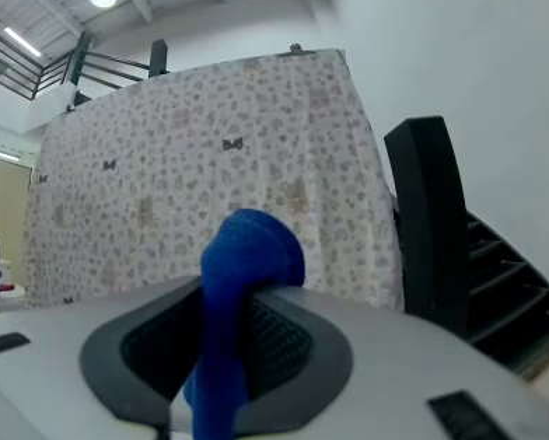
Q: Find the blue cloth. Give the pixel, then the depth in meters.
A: (230,307), 0.10 metres
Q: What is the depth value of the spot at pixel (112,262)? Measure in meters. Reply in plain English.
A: The depth of the spot at pixel (112,262) is 0.74 metres.
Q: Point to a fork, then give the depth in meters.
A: I can't answer that: there isn't a fork in the photo.
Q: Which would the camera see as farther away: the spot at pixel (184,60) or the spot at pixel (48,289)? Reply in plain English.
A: Between the spot at pixel (184,60) and the spot at pixel (48,289), the object deeper in the scene is the spot at pixel (184,60).
